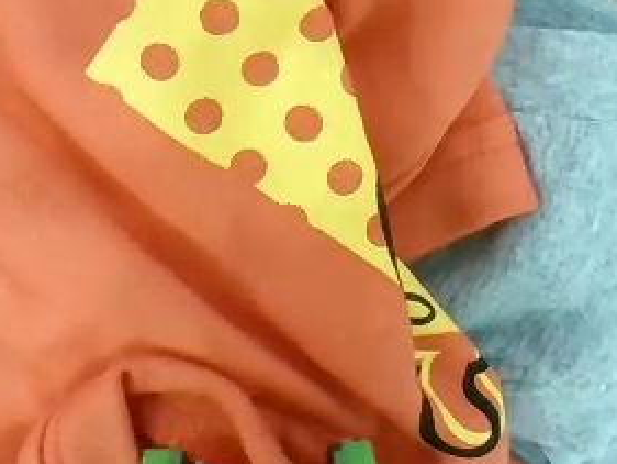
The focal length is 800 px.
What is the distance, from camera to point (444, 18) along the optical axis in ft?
0.452

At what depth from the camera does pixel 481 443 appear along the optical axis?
15.4cm

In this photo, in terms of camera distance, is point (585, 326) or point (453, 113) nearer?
point (453, 113)

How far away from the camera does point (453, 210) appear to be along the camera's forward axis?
0.163 metres

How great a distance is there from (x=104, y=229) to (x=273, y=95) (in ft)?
0.120

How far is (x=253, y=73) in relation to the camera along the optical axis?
0.129 metres

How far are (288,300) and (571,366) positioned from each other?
0.074m

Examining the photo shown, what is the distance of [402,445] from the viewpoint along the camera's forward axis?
5.87 inches

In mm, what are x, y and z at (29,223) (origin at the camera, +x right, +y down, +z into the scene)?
(-47, -2, 129)

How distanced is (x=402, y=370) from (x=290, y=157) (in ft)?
0.148

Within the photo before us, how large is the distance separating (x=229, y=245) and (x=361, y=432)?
4.4cm

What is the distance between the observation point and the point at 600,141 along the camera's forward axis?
0.511 feet

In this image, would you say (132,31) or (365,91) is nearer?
(132,31)

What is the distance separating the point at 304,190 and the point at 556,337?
0.075m

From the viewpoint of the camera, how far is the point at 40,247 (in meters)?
0.130

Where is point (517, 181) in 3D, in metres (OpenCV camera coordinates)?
(0.043, -0.010, 0.159)

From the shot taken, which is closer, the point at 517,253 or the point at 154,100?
the point at 154,100

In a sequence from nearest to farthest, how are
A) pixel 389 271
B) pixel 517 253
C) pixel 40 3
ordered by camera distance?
pixel 40 3 → pixel 389 271 → pixel 517 253

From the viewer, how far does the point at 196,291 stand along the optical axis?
13.8 cm

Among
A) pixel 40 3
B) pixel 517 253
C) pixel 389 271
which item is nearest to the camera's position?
pixel 40 3

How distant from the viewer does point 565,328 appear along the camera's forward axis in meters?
0.172

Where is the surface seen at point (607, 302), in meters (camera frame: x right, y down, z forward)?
(0.067, 0.016, 0.170)
